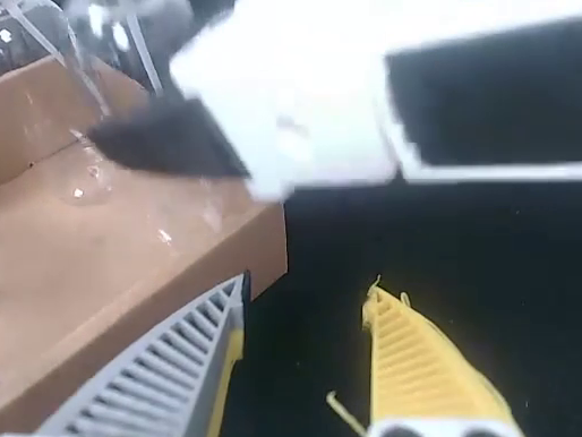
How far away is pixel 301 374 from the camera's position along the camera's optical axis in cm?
20.9

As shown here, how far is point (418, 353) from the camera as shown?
0.101 meters

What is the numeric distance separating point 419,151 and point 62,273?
0.657 feet

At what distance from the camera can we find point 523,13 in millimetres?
69

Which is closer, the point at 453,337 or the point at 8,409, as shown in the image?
the point at 8,409

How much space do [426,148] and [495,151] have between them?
0.012m

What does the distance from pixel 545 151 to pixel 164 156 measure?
0.094 meters

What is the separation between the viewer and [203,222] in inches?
10.09

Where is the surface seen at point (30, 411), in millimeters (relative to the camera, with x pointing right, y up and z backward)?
(-79, -58, -161)

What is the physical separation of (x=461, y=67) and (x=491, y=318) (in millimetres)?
169

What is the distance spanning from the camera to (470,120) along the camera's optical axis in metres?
0.084

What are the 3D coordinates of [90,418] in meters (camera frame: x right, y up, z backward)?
(-0.031, -0.031, -0.083)

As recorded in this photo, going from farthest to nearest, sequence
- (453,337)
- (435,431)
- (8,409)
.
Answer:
1. (453,337)
2. (8,409)
3. (435,431)

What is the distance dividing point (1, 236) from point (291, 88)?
0.713ft

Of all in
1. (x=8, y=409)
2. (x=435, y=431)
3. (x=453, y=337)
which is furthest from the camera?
(x=453, y=337)

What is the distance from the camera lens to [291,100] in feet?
0.321

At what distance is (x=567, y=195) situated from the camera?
261 mm

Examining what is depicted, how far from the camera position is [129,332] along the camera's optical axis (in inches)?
6.78

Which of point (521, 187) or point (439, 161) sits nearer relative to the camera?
point (439, 161)

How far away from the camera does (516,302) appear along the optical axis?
0.225m

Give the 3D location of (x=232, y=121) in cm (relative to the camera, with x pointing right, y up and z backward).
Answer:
(-1.3, 2.1, -11.0)

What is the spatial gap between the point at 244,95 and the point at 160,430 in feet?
0.203
